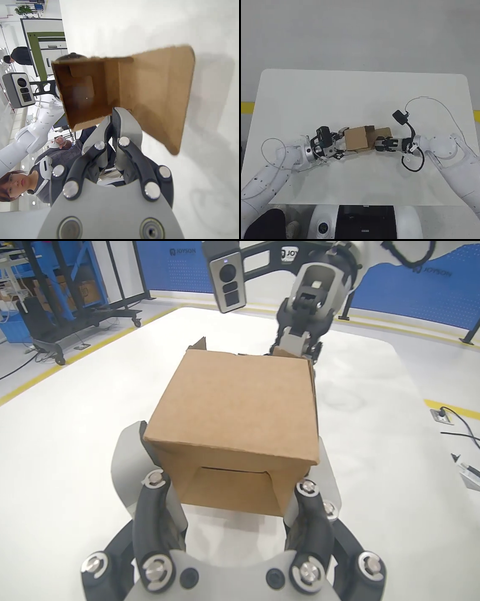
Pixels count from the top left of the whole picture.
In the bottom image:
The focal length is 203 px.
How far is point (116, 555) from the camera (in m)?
0.076
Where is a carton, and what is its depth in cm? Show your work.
Pixel: (235, 408)
Opposite edges: (147, 424), (318, 439)
Span in the image = sqrt((318 - 147)^2 + (439 - 424)^2) = 172 px
Physical span: about 8.2 cm
Distance from the camera = focal length * physical span / span in the image = 203 * 8.2 / 172 = 9.7 cm
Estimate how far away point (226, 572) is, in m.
0.059
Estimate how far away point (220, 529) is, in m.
0.167
